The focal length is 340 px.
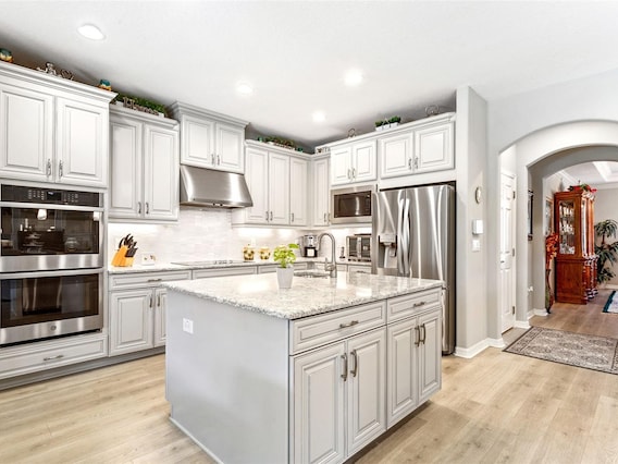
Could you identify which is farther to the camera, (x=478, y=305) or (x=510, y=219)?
(x=510, y=219)

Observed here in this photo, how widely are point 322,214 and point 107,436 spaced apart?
4.02 metres

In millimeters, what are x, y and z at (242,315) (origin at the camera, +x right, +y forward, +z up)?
(-353, 1786, -436)

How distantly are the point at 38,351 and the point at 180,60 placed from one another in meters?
2.82

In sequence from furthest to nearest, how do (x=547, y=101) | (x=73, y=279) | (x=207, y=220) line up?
(x=207, y=220) → (x=547, y=101) → (x=73, y=279)

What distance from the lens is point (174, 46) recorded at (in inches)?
111

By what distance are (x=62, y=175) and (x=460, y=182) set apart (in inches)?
154

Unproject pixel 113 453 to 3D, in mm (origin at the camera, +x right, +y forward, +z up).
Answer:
(-1139, 1950, -1289)

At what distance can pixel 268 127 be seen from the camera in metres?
5.03

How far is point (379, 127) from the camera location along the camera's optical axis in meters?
4.48

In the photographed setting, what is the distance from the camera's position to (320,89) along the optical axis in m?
3.74

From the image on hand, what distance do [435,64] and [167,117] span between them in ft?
10.1

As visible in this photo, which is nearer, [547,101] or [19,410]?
[19,410]

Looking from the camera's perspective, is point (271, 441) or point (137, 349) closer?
point (271, 441)

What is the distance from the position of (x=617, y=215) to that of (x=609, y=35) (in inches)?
324

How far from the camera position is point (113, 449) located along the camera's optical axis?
1992 millimetres

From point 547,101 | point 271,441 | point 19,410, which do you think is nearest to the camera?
point 271,441

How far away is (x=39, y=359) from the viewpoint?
2835 mm

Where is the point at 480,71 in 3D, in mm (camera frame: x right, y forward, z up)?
(1637, 3373, 1540)

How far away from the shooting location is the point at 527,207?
5190mm

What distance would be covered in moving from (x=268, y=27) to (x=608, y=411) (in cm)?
379

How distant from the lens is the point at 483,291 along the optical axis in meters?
4.09

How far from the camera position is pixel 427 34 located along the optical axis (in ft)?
8.98
